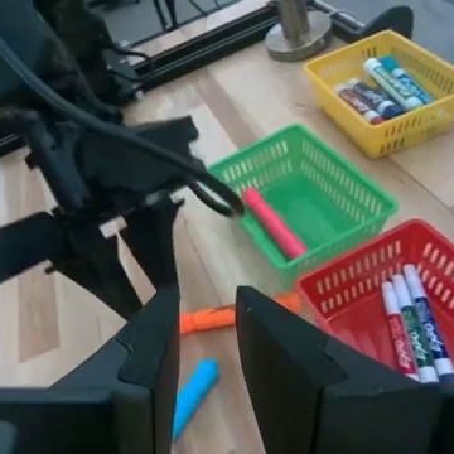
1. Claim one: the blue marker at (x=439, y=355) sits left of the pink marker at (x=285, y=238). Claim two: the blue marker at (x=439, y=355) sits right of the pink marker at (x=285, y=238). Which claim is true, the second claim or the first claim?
the second claim
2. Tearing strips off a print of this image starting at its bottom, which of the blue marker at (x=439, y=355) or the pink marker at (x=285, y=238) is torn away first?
the blue marker
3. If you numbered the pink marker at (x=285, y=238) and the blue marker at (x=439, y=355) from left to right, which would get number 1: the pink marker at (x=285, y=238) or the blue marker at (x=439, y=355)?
the pink marker
